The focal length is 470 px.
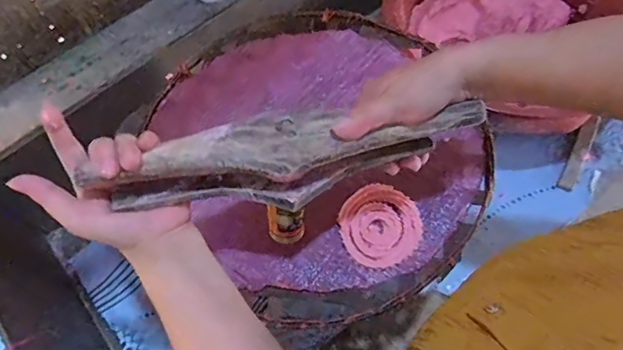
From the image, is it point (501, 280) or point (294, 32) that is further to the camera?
point (294, 32)

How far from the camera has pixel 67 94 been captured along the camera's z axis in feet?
2.342

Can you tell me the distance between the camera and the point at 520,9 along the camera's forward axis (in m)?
0.766

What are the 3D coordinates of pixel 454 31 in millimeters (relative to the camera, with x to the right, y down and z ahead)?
(232, -233, 755)

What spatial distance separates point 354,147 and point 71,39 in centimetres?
61.2

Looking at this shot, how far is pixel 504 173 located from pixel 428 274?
347 mm

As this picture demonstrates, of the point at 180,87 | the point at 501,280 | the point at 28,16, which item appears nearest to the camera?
the point at 501,280

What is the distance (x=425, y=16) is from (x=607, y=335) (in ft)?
1.970

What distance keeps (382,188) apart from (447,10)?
436 millimetres

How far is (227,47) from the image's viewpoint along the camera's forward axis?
0.595 m

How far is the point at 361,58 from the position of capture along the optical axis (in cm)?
56.4

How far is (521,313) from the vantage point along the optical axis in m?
0.336

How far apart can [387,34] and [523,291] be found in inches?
13.72

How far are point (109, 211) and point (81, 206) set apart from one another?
20 mm

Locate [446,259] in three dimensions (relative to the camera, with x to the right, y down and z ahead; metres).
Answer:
(0.130, 0.081, 0.448)

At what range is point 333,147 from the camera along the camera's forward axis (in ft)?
1.157

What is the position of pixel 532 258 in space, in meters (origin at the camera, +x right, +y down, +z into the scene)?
(0.172, 0.065, 0.363)

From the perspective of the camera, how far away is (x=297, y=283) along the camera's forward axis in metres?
0.445

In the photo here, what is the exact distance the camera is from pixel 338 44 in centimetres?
57.0

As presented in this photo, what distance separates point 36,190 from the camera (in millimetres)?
346

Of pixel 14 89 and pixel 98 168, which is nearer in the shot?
pixel 98 168

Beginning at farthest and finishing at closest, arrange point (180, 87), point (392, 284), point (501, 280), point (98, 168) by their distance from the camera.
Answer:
point (180, 87) > point (392, 284) > point (501, 280) > point (98, 168)

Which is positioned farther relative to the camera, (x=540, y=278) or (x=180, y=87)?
(x=180, y=87)
